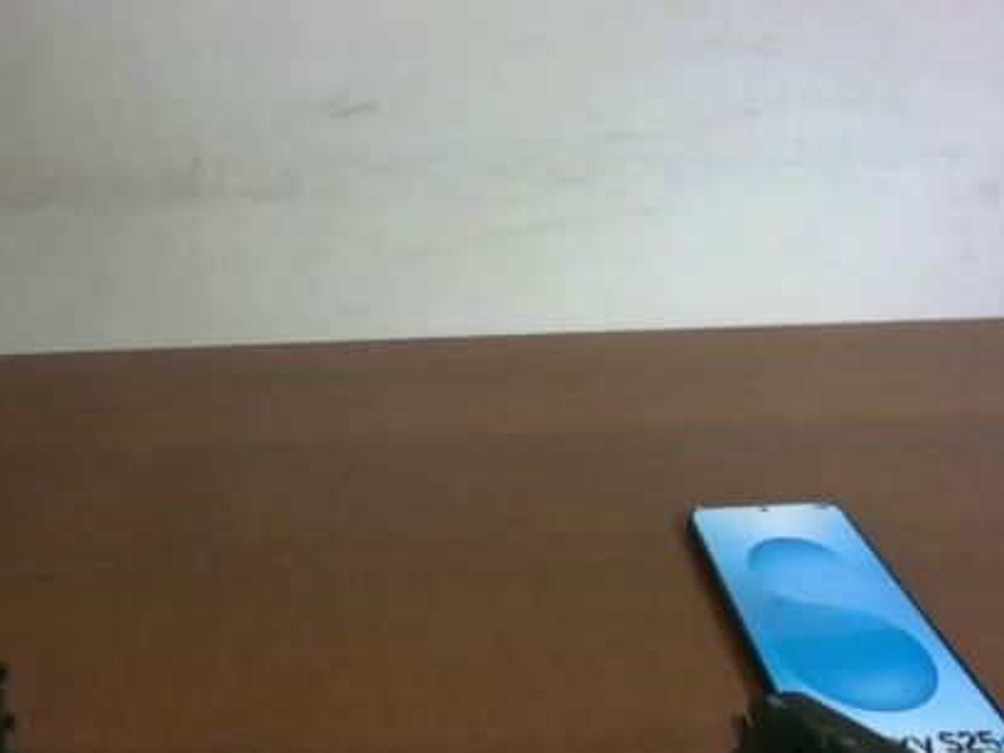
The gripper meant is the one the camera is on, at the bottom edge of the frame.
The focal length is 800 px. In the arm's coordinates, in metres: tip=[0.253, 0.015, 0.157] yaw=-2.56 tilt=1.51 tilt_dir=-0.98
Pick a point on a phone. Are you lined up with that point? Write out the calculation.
Phone: at (845, 643)
Where the gripper would land if lowered straight down: below the picture
Gap right in the picture ≈ 0.172 m
Gap up in the picture ≈ 0.172 m
Picture right, in the arm's axes = (cos(yaw), sin(yaw)) = (cos(-2.56), sin(-2.56)) = (-0.836, -0.549)
Picture up, in the arm's axes = (-sin(yaw), cos(yaw)) = (0.549, -0.836)
Move = gap right * picture right + gap up * picture up = 0.172 * (-0.836, -0.549) + 0.172 * (0.549, -0.836) = (-0.049, -0.238) m
New position = tip + move = (0.253, 0.015) + (-0.049, -0.238) = (0.204, -0.223) m
Distance to move = sqrt((-0.049)^2 + (-0.238)^2) = 0.243 m
Lined up (within 0.02 m)? 0.243 >= 0.02, so no
